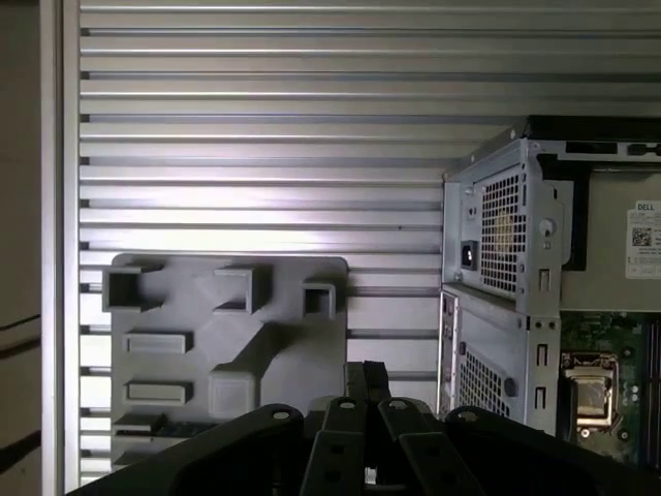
camera to the thin dark strip at pixel x=154, y=427 distance pls
Tell me briefly.

I'd say 360 millimeters.

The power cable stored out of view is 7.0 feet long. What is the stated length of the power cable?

7.0 feet

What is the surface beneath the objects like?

It is a silver, metallic-looking surface with parallel grooves.

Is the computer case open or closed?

Open, with its interior exposed

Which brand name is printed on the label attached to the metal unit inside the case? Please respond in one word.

Dell

